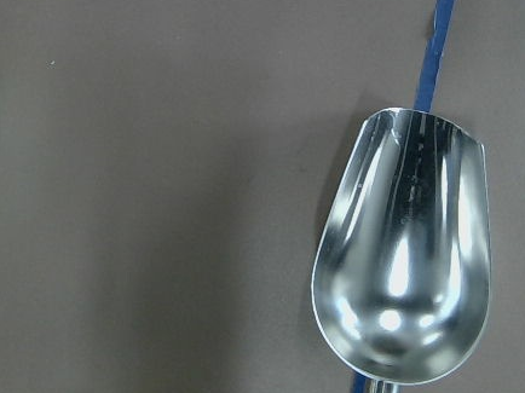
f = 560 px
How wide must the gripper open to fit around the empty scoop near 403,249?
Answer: 9.6 centimetres
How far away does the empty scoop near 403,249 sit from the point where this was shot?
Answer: 31.5 centimetres
